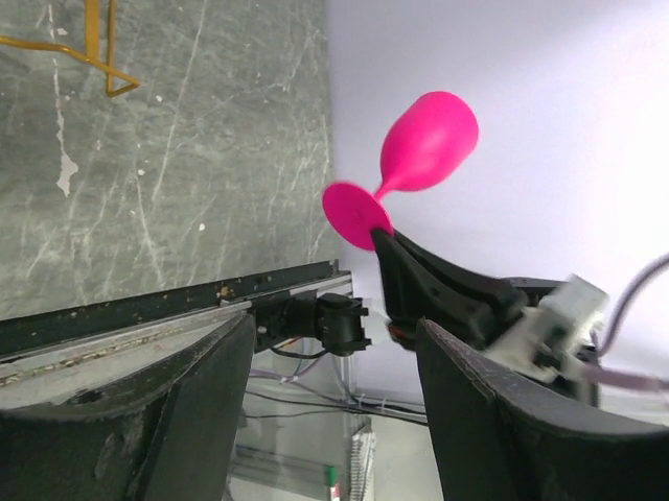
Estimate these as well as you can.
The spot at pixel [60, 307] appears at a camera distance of 36.2cm.
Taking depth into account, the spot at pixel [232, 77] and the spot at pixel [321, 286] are 41.4cm apart.
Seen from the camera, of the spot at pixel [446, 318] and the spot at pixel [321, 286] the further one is the spot at pixel [321, 286].
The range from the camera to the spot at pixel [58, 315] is 37.3cm.
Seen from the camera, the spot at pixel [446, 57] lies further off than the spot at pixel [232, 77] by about 24.0cm.
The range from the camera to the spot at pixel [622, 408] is 69.3cm.
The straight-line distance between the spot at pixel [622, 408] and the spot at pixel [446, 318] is 60.8cm.
